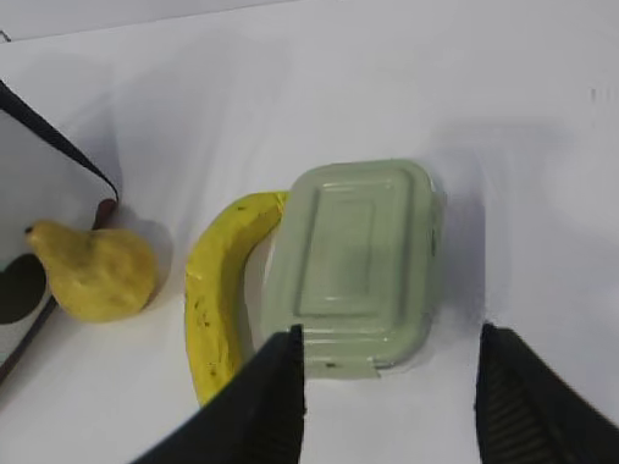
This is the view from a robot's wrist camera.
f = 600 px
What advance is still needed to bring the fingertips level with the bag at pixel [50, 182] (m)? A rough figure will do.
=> Around 0.35 m forward.
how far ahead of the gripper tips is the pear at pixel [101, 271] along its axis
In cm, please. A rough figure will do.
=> 28 cm from the fingertips.
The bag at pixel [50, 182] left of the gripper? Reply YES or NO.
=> YES
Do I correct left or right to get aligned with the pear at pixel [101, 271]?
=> I'd say left.
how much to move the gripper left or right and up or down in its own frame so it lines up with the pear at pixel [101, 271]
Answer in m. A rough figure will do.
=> Shift 0.20 m left and 0.12 m down.
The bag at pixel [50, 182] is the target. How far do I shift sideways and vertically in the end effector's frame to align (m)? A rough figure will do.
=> Shift 0.25 m left and 0.08 m down.
